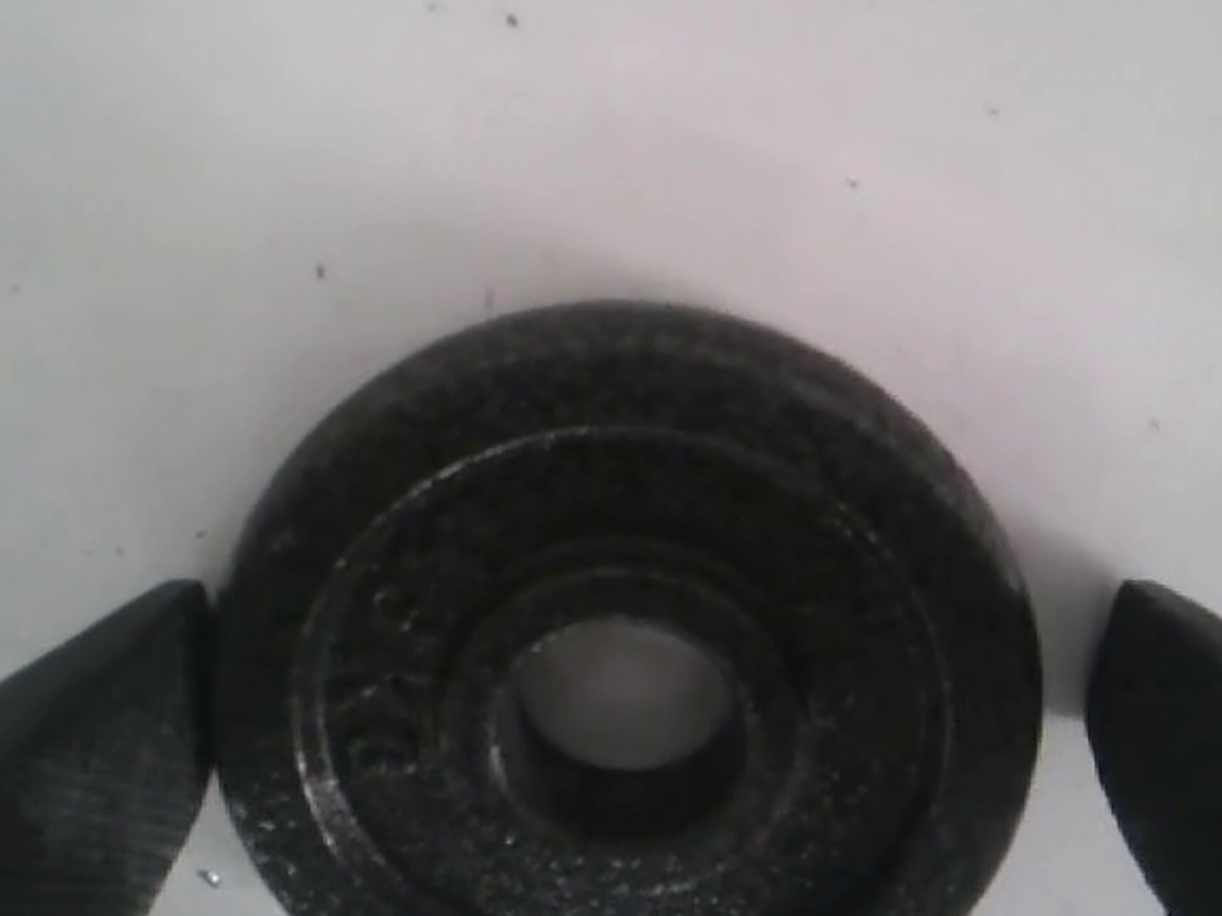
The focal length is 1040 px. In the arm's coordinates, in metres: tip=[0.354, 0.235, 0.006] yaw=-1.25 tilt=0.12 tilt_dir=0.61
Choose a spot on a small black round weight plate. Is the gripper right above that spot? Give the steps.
Small black round weight plate: pixel (676, 472)
Where the gripper would land: (672, 650)
Offset right in the image ~ 0.000 m
Offset up in the image ~ 0.024 m
Image right, in the arm's axes = (cos(yaw), sin(yaw)) = (cos(-1.25), sin(-1.25)) = (0.315, -0.949)
Image up, in the arm's axes = (-sin(yaw), cos(yaw)) = (0.949, 0.315)
Move = offset right * image right + offset up * image up = 0.000 * (0.315, -0.949) + 0.024 * (0.949, 0.315) = (0.023, 0.008) m
Target = tip + move = (0.354, 0.235) + (0.023, 0.008) = (0.377, 0.243) m
Length of the move = sqrt(0.023**2 + 0.008**2) = 0.024 m
Lined up (within 0.02 m)? 0.024 >= 0.02, so no
